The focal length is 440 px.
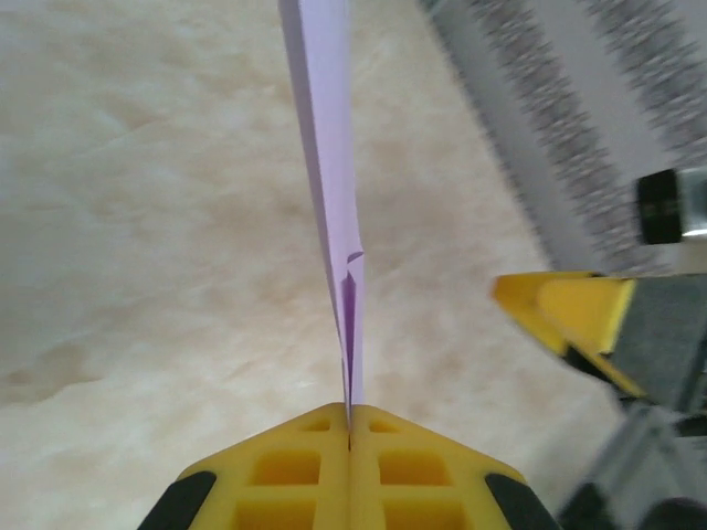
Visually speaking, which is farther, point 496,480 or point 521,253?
point 521,253

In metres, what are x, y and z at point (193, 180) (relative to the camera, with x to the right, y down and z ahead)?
(-0.120, -0.069, 0.341)

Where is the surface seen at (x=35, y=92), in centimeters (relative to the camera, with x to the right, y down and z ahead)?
(-21.4, -12.2, 29.6)

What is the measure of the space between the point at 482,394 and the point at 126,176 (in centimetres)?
37.6

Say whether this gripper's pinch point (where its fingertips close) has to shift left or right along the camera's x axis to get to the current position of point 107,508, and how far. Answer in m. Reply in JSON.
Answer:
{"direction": "left", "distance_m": 0.132}

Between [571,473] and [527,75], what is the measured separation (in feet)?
1.850

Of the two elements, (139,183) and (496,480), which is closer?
(496,480)

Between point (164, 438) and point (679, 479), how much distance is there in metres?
0.696

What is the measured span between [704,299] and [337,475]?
0.598 feet

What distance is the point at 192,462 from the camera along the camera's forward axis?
26.8cm

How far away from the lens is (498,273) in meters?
0.536

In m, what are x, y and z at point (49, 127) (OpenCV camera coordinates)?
(-0.202, -0.096, 0.292)

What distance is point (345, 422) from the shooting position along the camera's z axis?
8.1 centimetres

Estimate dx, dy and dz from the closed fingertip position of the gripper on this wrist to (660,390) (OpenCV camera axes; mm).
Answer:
(126, 15, 80)

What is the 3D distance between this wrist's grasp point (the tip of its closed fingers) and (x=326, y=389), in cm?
25.4

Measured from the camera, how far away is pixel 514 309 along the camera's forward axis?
10.45 inches

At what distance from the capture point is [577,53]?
0.616 m

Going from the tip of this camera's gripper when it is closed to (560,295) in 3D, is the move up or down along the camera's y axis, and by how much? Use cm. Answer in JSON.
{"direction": "up", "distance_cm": 2.2}

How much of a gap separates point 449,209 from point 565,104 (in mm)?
288

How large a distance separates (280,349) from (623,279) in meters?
0.231

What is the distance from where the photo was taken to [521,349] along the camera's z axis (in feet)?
1.657

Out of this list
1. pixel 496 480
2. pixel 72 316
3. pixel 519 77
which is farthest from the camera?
pixel 519 77

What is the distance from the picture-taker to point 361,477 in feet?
0.206

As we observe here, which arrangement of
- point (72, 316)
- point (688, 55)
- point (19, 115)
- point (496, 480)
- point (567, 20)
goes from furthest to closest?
1. point (567, 20)
2. point (688, 55)
3. point (19, 115)
4. point (72, 316)
5. point (496, 480)

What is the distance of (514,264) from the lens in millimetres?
564

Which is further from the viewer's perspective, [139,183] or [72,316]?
[139,183]

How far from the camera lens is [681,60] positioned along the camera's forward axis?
53.3 centimetres
